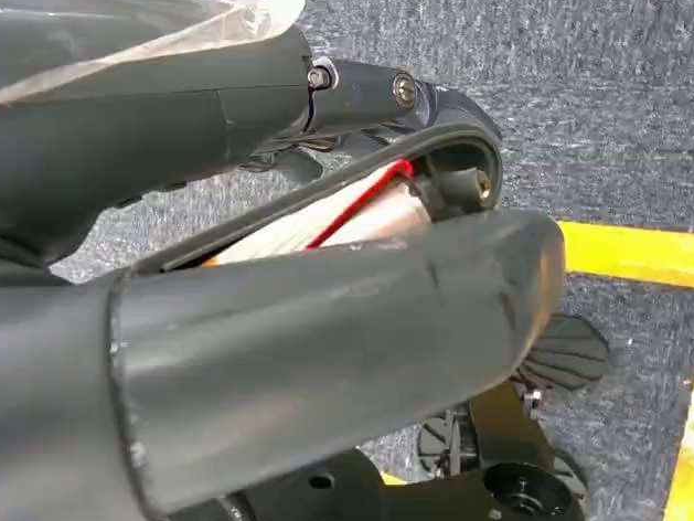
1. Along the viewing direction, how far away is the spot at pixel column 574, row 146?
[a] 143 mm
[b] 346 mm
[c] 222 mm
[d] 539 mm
[d] 539 mm
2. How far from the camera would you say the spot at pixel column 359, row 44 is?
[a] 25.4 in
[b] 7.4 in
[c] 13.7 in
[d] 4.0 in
[a] 25.4 in
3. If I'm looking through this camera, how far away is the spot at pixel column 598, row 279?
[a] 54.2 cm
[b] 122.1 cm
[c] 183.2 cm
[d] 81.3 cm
[a] 54.2 cm
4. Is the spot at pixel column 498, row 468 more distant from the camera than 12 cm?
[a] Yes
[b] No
[a] Yes
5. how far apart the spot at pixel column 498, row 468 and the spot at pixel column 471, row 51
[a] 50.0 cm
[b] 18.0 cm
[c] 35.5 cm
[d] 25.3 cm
[a] 50.0 cm
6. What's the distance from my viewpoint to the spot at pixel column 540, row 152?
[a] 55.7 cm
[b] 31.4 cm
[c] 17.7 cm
[a] 55.7 cm
